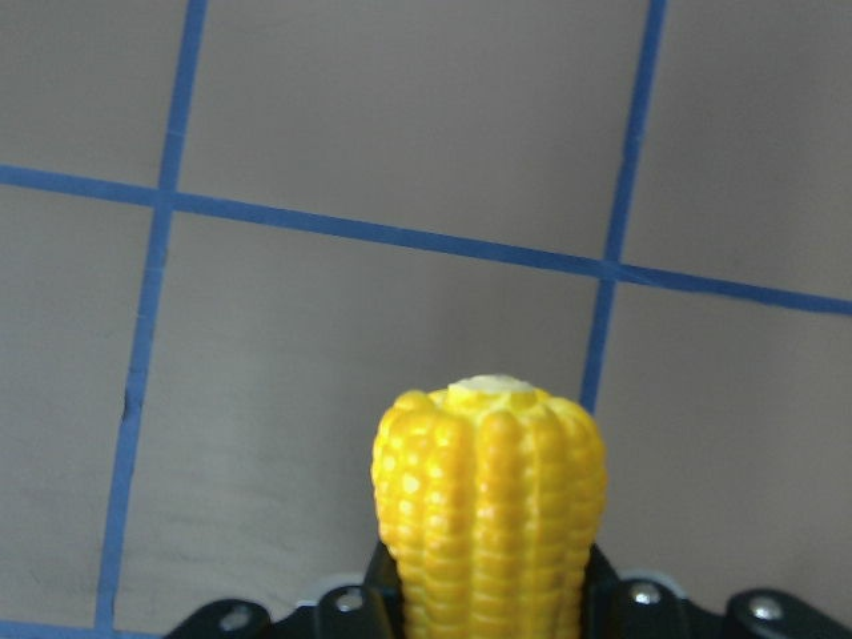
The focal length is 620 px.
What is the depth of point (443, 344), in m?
0.328
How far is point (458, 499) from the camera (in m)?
0.111
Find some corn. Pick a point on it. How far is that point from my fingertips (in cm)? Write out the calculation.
Where the fingertips would meet: at (477, 542), depth ~ 16.0 cm
Corn: at (489, 473), depth ~ 11.1 cm
Forward = object depth - fingertip depth = 11.1 - 16.0 = -4.9 cm
Right of the fingertips ~ -0.1 cm
Down from the fingertips ~ -3.1 cm
Distance = sqrt(forward**2 + right**2 + down**2) = sqrt((-4.9)**2 + (-0.1)**2 + (-3.1)**2) = 5.8 cm
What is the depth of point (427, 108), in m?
0.322
